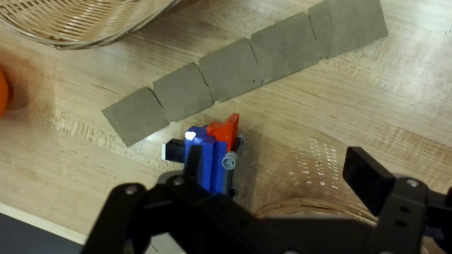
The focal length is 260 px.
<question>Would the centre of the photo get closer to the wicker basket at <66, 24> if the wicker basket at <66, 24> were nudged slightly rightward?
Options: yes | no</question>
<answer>yes</answer>
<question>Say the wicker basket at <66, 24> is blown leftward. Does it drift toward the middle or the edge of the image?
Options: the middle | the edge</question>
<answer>the edge</answer>
